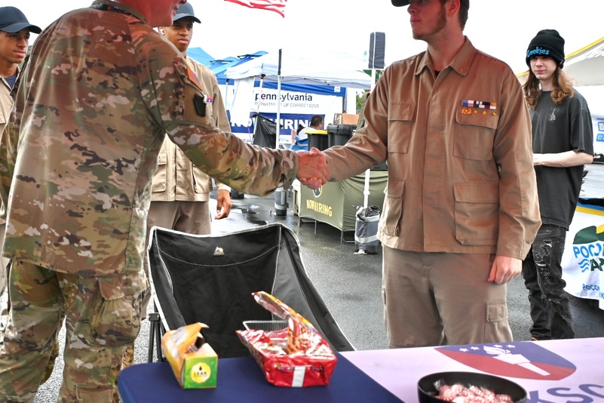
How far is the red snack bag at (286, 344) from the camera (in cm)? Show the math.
Endpoints: (252, 293), (331, 377)
Actual size ≈ 28.9 cm
Size in the image = √((331 − 252)² + (377 − 293)²) = 115 px
Focal length ≈ 670 px
Distance = focal length × actual size ÷ size in the image = 670 × 28.9 ÷ 115 = 168.4 cm
